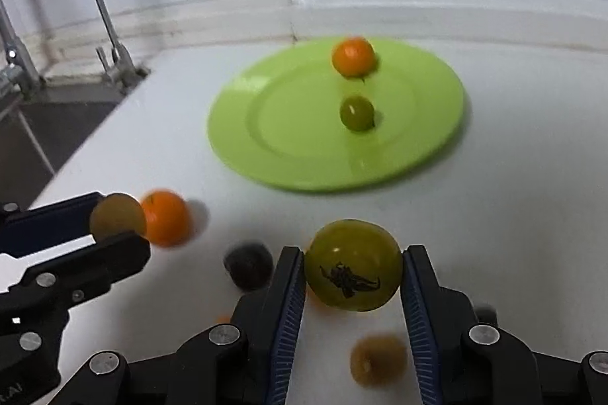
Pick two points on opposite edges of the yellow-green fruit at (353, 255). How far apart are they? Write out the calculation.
True size: about 2.8 cm
Endpoints: (353, 219), (353, 312)
Apparent size = 312 - 219 = 93 px
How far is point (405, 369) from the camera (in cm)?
18.2
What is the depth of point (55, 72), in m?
0.567
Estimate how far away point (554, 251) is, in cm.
22.4
